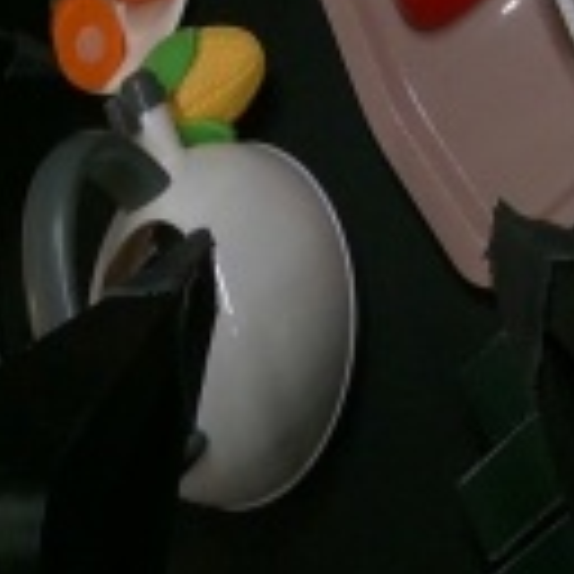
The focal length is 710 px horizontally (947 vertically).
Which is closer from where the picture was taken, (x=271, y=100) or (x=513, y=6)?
(x=513, y=6)

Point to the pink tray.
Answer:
[531,69]

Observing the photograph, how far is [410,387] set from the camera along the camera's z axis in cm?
29.0

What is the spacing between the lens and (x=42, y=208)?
0.239 metres

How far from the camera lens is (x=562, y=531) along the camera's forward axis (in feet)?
0.740

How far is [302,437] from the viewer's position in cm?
28.2

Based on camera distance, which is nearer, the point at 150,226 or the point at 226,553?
the point at 150,226

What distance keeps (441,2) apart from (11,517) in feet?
0.832

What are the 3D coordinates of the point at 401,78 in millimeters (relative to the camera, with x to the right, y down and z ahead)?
(50, -68, 301)

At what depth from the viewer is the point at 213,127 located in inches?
12.20

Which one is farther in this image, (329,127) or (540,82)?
(329,127)

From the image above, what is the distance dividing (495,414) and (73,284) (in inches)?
5.71

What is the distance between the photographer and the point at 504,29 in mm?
281

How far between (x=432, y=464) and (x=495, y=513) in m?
0.047

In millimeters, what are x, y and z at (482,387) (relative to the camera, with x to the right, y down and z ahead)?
(67, 26, 245)

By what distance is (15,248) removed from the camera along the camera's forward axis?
1.377ft

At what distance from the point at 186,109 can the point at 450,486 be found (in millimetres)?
162

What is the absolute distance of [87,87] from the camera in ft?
1.236
